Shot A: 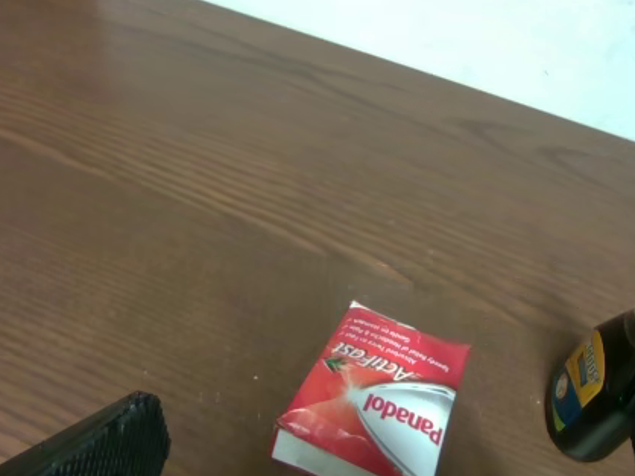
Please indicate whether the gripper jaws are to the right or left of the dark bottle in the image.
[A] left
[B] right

A

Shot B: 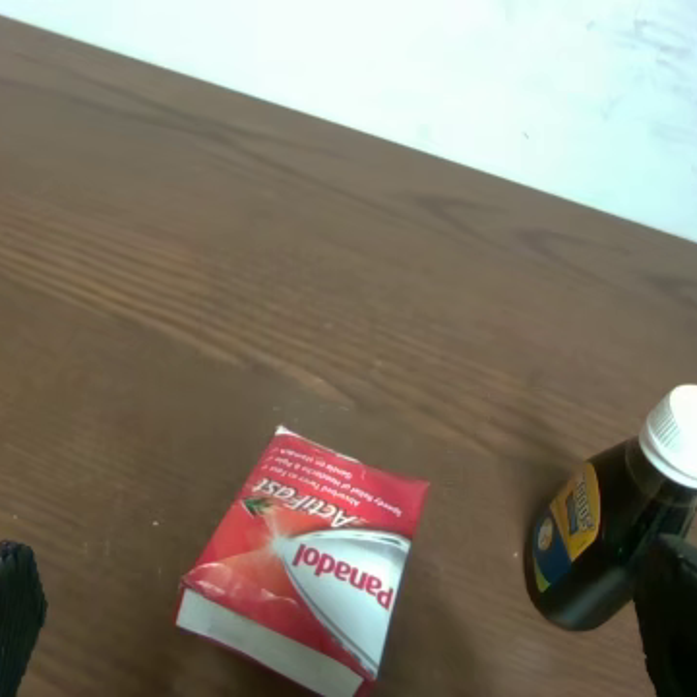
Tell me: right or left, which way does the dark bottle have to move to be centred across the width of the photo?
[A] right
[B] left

B

